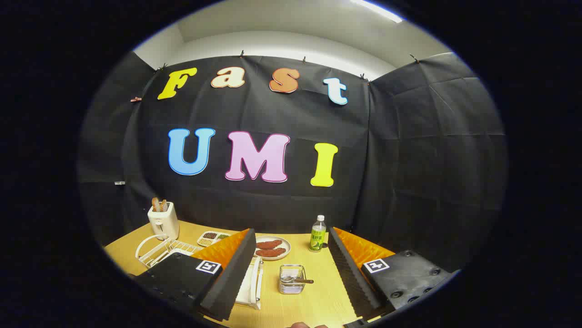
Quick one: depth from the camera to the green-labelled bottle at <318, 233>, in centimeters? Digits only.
54.5
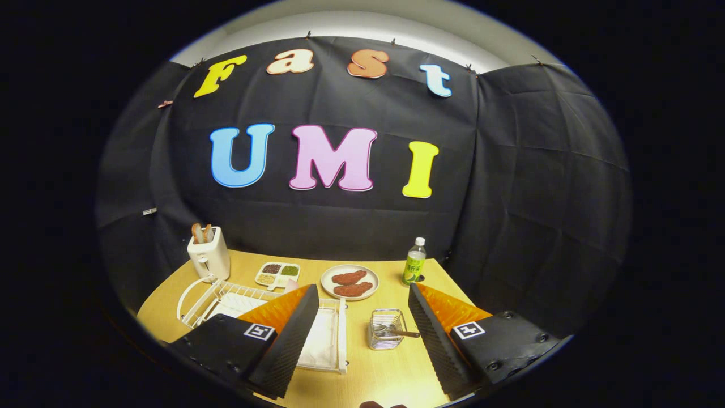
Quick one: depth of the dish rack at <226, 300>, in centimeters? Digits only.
37.3
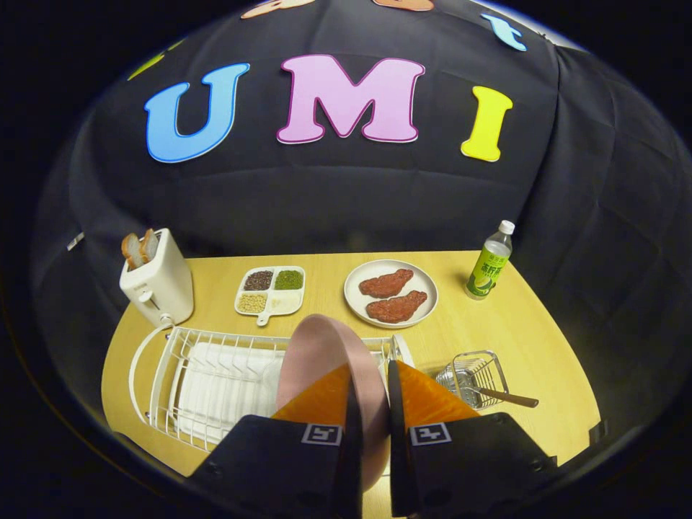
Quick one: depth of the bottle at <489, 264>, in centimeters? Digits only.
40.6
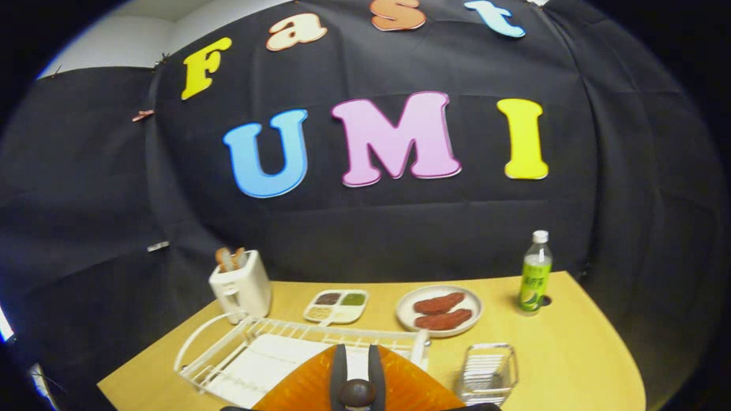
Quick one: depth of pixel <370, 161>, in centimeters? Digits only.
73.6
